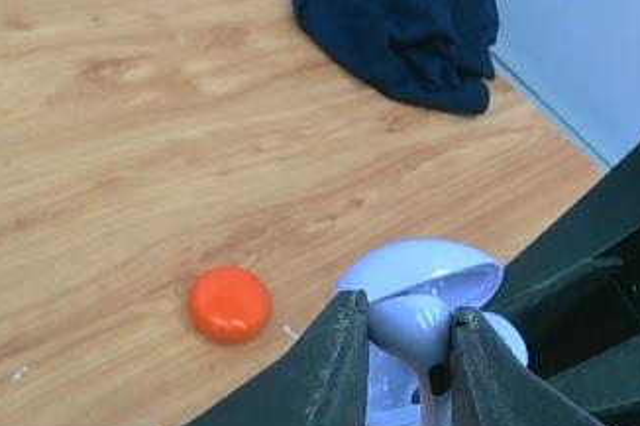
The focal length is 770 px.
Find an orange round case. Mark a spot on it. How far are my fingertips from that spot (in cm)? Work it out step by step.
Where the fingertips would meet: pixel (408, 320), depth ~ 14.9 cm
Orange round case: pixel (228, 303), depth ~ 45.3 cm
Ahead = object depth - fingertip depth = 45.3 - 14.9 = 30.4 cm
Right of the fingertips ~ -10.8 cm
Down from the fingertips ~ 2.8 cm
Straight-line distance = sqrt(ahead**2 + right**2 + down**2) = sqrt(30.4**2 + (-10.8)**2 + 2.8**2) = 32.4 cm
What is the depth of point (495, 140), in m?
0.695
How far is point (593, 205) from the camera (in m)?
0.214
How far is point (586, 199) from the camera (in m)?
0.216
